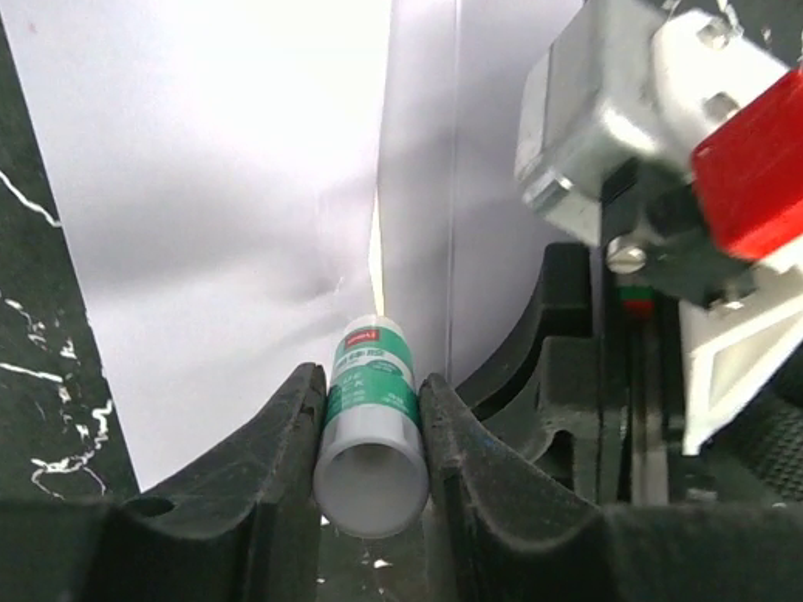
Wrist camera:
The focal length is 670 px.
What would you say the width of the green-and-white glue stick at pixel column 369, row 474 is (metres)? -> 0.017 m
